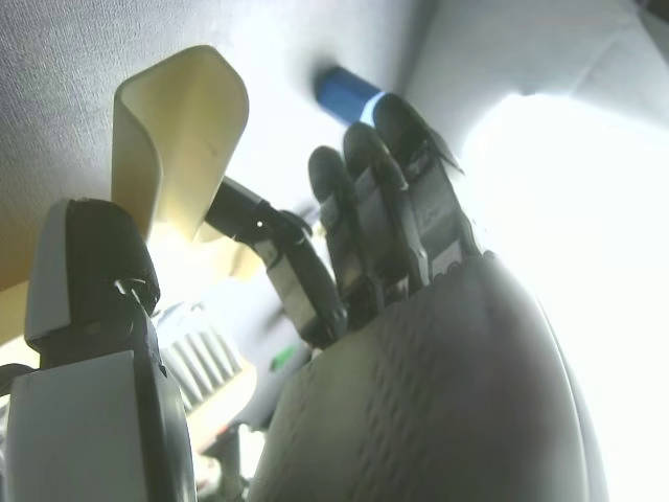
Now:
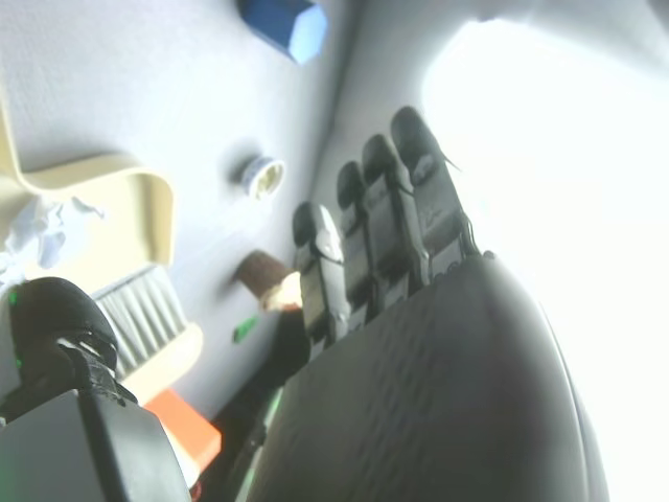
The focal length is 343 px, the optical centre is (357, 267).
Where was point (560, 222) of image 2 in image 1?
[597, 269]
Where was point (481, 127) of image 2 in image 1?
[519, 181]
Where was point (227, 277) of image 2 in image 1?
[273, 311]
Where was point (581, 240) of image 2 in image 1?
[618, 287]
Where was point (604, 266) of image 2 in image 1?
[641, 312]
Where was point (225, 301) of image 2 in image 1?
[270, 334]
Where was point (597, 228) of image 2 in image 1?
[634, 277]
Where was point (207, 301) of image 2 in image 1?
[255, 335]
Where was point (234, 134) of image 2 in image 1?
[298, 191]
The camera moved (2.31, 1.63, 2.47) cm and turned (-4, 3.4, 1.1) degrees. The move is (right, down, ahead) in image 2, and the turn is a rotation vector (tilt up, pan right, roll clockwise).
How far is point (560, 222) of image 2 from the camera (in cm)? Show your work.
In image 1: (597, 269)
Lens distortion: small
With the camera's turn undone = (597, 269) rotated by (4, -3.4, -1.1) degrees = (568, 241)
Disparity in y = 241 - 222 = 19 px
Pixels from centre = 241 - 267 = -26 px
Depth = (focal length * move down - pixels from centre * move ahead) / disparity = (343 * 1.63 - (-26) * 2.47) / 19 = (559.09 - (-64.22)) / 19 = 623.31 / 19 = 32.8 cm
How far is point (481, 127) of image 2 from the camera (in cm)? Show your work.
In image 1: (519, 181)
Lens distortion: small
With the camera's turn undone = (519, 181) rotated by (4, -3.4, -1.1) degrees = (496, 155)
Disparity in y = 155 - 127 = 28 px
Pixels from centre = 155 - 267 = -112 px
Depth = (focal length * move down - pixels from centre * move ahead) / disparity = (343 * 1.63 - (-112) * 2.47) / 28 = (559.09 - (-276.64)) / 28 = 835.73 / 28 = 29.8 cm
